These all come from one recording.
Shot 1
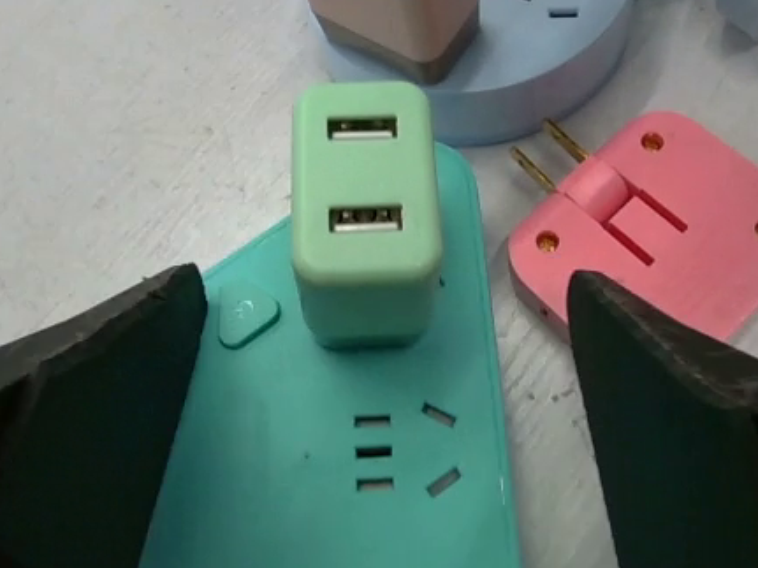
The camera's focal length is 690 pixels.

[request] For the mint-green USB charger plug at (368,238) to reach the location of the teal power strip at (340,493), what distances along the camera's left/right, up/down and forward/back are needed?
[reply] 7 mm to the left; 53 mm down; 25 mm forward
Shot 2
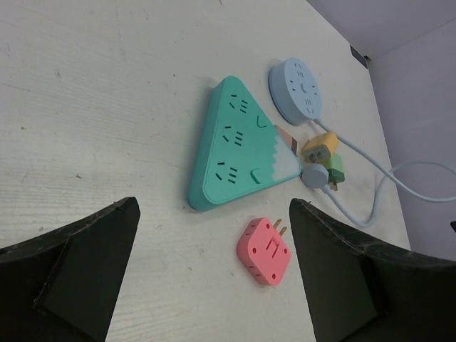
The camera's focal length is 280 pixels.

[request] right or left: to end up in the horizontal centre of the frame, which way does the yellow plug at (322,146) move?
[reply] left
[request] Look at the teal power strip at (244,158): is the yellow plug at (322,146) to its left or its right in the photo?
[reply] right
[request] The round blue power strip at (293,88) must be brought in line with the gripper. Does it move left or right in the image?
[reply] left
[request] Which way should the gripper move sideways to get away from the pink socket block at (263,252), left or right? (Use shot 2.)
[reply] left
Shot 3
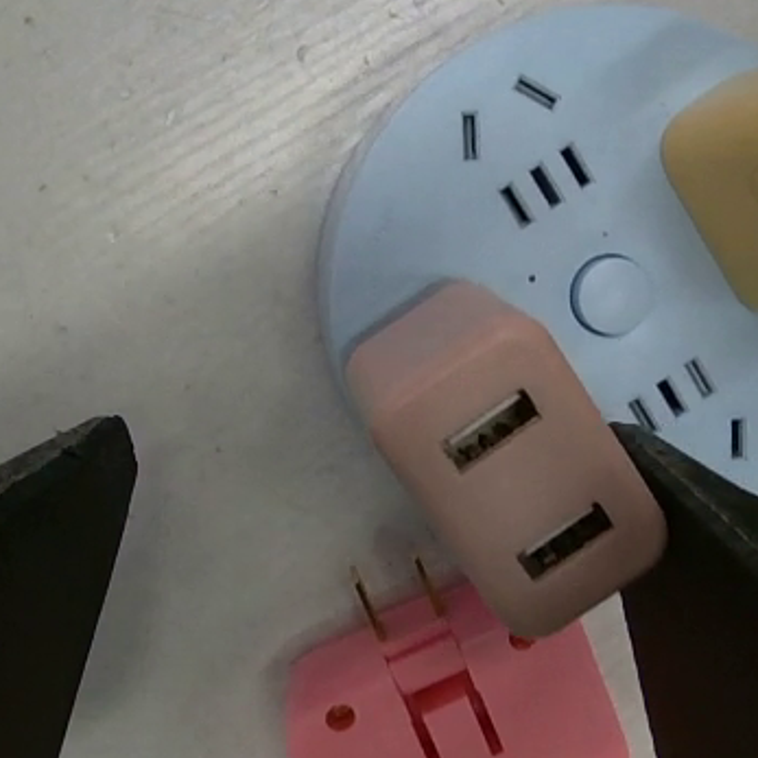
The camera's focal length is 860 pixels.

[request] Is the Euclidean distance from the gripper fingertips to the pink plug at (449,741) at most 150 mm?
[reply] yes
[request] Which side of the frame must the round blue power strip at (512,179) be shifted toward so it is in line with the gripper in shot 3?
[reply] left
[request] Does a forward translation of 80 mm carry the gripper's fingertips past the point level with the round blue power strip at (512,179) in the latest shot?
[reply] yes
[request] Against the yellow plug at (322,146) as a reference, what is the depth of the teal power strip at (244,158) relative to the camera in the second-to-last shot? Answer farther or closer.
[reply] closer
